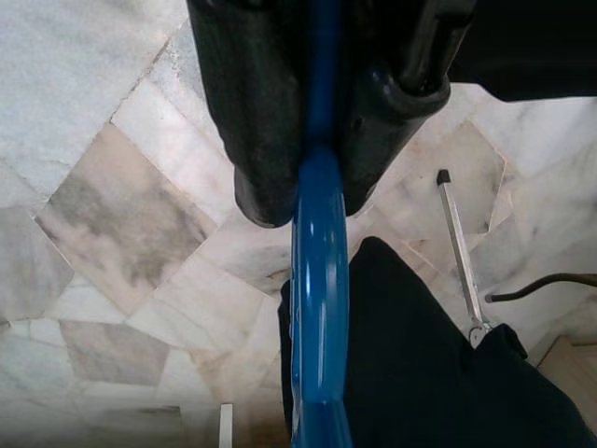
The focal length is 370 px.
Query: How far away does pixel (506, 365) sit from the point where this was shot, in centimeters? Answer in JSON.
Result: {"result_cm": 34.1}
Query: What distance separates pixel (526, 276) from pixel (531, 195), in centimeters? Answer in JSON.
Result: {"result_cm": 25.7}
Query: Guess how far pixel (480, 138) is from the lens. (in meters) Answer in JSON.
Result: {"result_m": 0.755}
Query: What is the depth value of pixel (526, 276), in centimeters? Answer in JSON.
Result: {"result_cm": 98.5}
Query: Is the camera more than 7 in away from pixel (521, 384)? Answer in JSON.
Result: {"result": true}
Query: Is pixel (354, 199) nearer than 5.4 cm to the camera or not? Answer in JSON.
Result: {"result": false}
